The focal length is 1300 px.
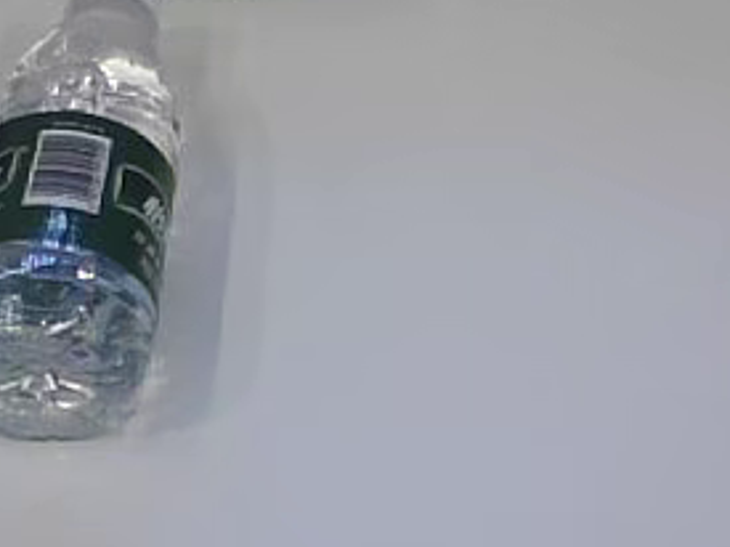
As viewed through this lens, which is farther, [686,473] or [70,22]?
[70,22]

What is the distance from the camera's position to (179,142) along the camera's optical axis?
42.8 centimetres

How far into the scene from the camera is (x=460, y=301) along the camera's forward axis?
0.430m

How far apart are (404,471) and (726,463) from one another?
0.098 metres

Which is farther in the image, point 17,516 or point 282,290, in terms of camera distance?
point 282,290

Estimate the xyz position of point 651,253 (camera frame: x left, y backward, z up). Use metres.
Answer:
(-0.098, -0.448, 0.007)

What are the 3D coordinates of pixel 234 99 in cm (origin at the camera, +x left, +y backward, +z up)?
(4.8, -48.9, 6.5)

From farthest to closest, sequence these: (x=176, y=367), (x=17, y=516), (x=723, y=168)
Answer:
(x=723, y=168) → (x=176, y=367) → (x=17, y=516)

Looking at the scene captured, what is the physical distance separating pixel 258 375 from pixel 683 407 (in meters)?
0.133

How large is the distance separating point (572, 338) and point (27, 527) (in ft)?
0.588

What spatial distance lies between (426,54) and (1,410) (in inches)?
8.87

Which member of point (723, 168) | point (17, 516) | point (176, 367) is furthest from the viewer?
point (723, 168)

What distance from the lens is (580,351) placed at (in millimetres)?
419

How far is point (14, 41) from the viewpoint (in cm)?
50.4

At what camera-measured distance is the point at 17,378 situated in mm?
362

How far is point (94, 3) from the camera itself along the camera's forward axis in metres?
0.453

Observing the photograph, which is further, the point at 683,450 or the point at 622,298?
the point at 622,298

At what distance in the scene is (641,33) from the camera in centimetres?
52.5

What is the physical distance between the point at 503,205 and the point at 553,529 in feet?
0.424

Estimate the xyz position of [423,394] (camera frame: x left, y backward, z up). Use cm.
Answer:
(-1.8, -40.5, -3.8)

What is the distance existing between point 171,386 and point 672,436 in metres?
0.156

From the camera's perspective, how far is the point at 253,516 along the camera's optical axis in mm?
373

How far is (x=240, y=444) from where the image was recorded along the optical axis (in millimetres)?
389
